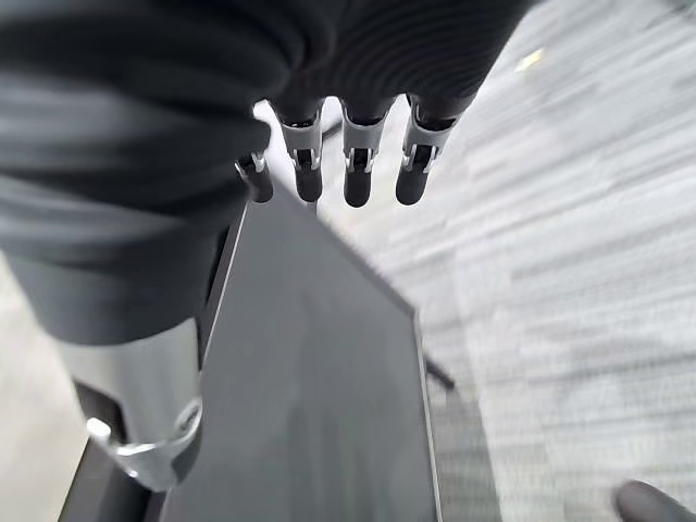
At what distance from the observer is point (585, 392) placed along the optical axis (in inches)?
22.05

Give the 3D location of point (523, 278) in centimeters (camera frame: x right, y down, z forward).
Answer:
(39.5, 0.1, 70.7)

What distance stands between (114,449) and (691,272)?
0.790m

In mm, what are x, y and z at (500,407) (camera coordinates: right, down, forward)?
(305, 234, 621)

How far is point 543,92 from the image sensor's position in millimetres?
896

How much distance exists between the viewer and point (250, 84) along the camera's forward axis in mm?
62

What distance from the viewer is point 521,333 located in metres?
0.660

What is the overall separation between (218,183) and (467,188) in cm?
93.5

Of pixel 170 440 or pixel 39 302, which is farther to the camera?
pixel 170 440

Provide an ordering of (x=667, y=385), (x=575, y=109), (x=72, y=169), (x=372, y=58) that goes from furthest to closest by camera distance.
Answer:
(x=575, y=109) → (x=667, y=385) → (x=372, y=58) → (x=72, y=169)

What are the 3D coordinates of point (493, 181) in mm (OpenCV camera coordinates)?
(405, -245, 862)

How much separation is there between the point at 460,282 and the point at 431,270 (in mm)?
84

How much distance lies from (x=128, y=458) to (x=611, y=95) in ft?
3.590

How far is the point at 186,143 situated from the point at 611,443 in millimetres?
691

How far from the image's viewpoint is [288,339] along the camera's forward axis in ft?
0.934

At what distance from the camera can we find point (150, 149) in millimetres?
52

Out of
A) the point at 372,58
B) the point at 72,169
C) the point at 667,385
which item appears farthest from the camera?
the point at 667,385

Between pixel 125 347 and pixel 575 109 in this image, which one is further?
pixel 575 109

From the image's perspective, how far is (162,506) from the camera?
173 mm

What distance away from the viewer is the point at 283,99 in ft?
0.361

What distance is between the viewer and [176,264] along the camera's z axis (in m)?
0.066

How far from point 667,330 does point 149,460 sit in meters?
0.730

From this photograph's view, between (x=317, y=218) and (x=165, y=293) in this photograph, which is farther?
(x=317, y=218)
